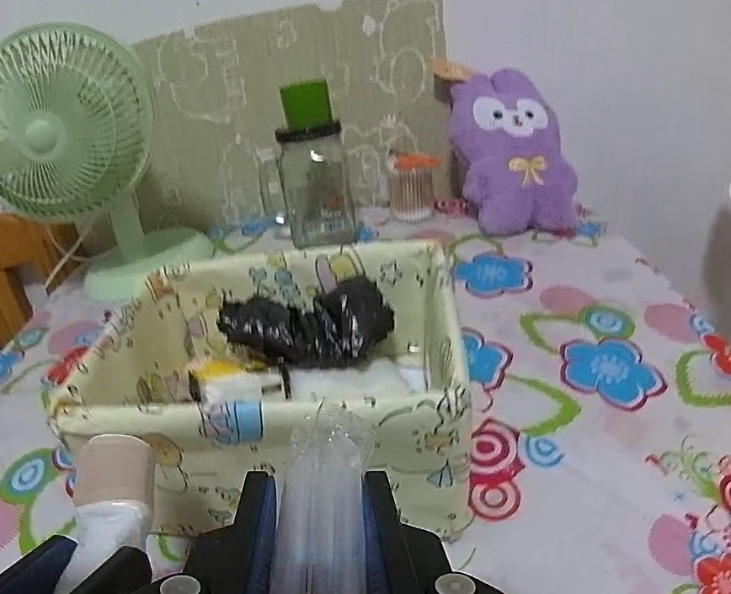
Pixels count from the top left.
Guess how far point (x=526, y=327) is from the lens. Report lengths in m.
It's about 0.40 meters away.
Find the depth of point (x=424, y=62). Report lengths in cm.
I'd say 62 centimeters.
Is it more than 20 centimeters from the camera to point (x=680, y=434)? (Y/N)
Y
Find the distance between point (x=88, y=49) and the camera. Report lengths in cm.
39 centimeters or so.
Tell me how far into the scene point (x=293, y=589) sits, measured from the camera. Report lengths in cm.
10 centimeters or so.
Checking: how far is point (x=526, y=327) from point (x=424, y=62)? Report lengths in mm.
That's roughly 393 millimeters.
